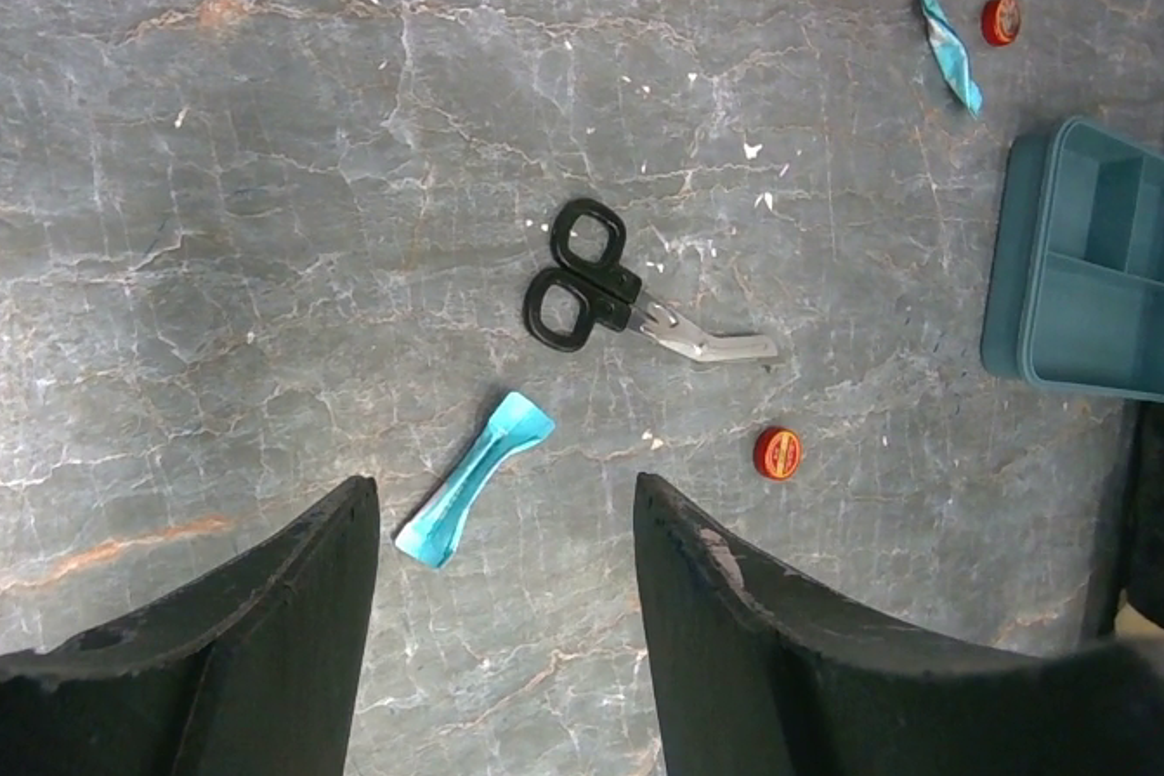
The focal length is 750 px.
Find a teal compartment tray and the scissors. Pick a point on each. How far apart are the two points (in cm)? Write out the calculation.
Teal compartment tray: pixel (1105, 230), depth ≈ 48.5 cm
Scissors: pixel (616, 306), depth ≈ 31.7 cm
Difference in the image plane ≈ 35.1 cm
Depth difference = 48.5 − 31.7 = 16.8 cm
Total distance = √(difference in the image plane² + depth difference²) = √(35.1² + 16.8²) = 38.9 cm
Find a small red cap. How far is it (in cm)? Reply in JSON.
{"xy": [779, 447], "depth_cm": 37.0}
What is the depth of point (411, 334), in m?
0.280
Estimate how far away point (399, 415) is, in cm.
28.2
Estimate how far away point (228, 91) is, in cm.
24.1
